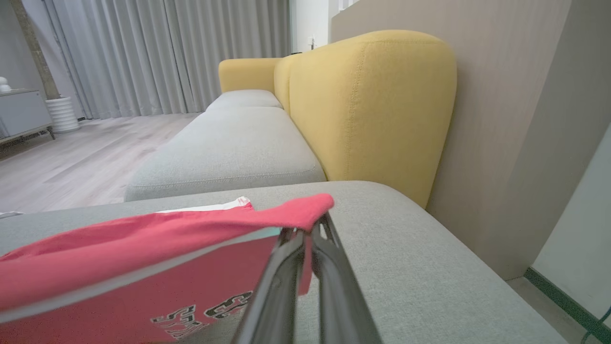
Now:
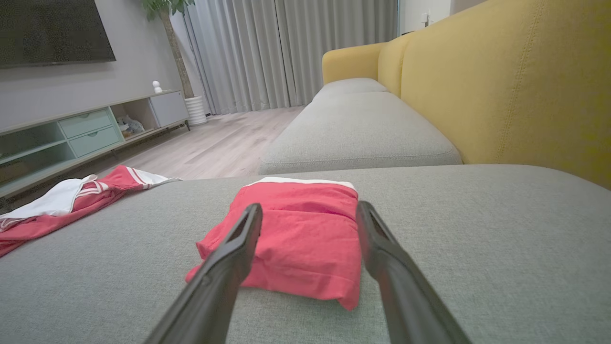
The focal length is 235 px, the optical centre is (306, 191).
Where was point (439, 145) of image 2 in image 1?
[305, 163]
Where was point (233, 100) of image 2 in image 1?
[115, 102]
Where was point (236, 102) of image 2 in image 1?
[119, 106]
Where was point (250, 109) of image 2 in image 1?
[138, 113]
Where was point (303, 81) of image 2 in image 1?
[201, 86]
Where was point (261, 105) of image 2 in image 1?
[152, 109]
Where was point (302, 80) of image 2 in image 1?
[199, 85]
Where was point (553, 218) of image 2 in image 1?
[354, 228]
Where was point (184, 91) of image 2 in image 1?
[44, 90]
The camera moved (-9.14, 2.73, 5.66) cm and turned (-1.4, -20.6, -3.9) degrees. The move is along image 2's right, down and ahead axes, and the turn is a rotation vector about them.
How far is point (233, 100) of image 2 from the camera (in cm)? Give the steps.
In image 1: (115, 102)
Lens distortion: small
Without the rotation = (115, 102) rotated by (1.4, 20.6, 3.9) degrees = (231, 104)
Shift in y = 104 − 100 = 4 px, too small to triangulate
Estimated depth ≈ 371.6 cm
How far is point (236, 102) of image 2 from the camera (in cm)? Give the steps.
In image 1: (119, 106)
Lens distortion: small
Without the rotation = (119, 106) rotated by (1.4, 20.6, 3.9) degrees = (234, 107)
Shift in y = 107 − 102 = 5 px, too small to triangulate
Estimated depth ≈ 373.0 cm
